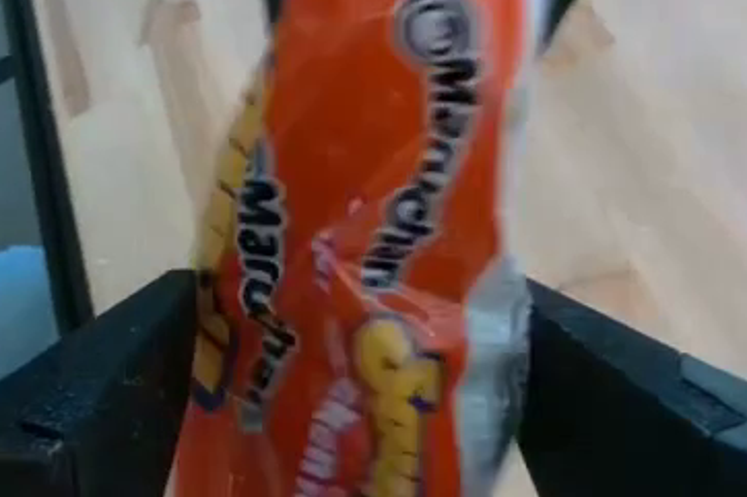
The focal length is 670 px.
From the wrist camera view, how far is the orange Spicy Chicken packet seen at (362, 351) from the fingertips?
26 millimeters away.
